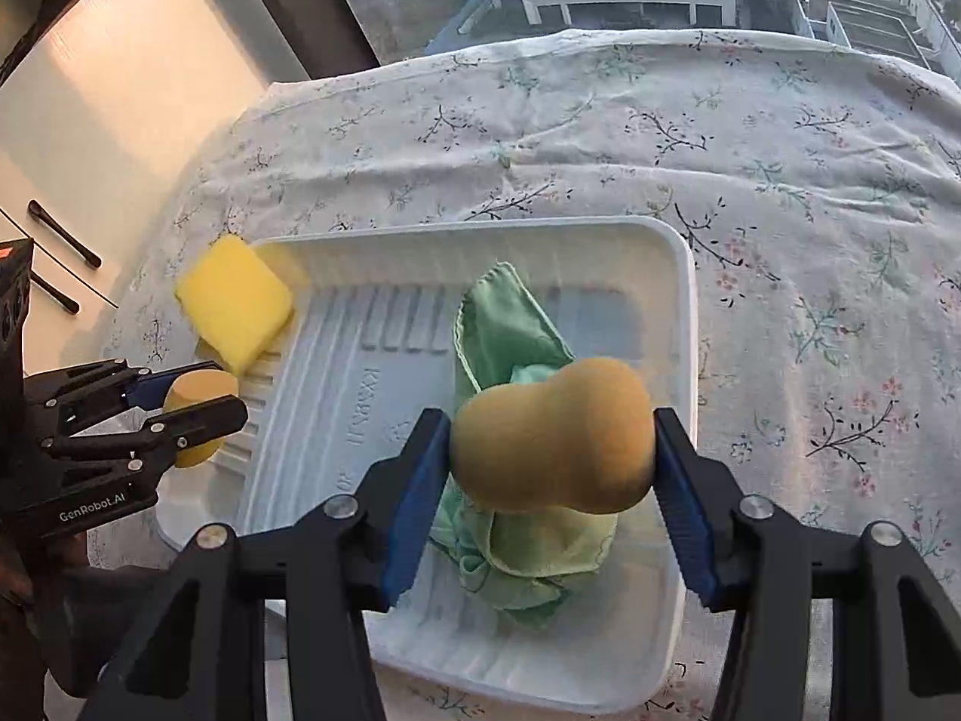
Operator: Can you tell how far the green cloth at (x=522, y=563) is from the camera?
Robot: 4.7 inches
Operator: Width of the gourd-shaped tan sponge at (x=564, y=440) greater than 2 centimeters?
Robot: yes
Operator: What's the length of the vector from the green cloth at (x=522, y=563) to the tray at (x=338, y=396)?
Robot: 5.7 inches
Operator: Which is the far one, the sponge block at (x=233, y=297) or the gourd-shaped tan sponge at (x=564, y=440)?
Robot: the sponge block
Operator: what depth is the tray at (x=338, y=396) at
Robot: 8.7 inches
